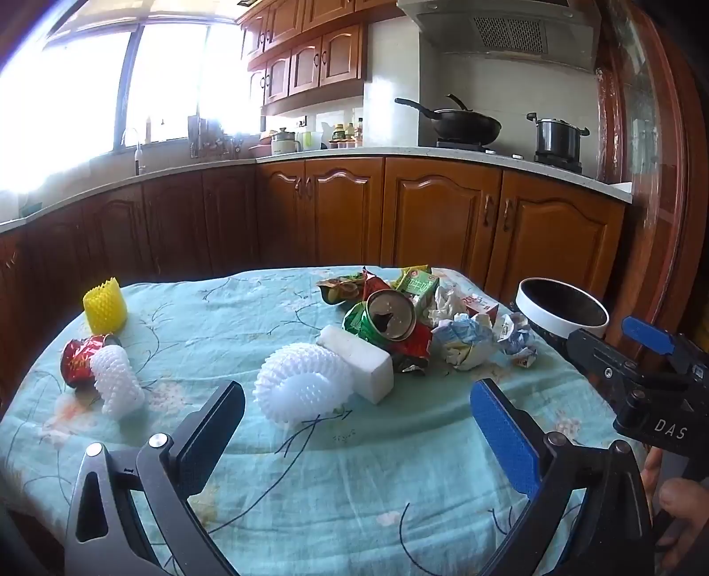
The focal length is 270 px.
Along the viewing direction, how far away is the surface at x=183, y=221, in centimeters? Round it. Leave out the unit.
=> 120
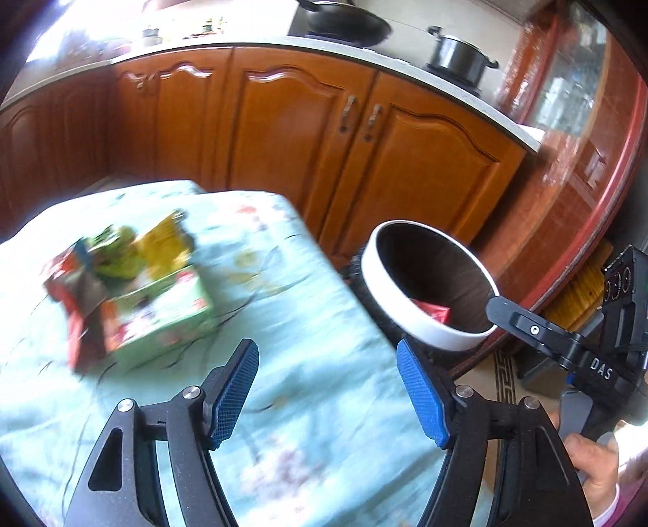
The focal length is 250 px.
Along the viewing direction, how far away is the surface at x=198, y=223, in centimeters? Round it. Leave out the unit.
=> 26
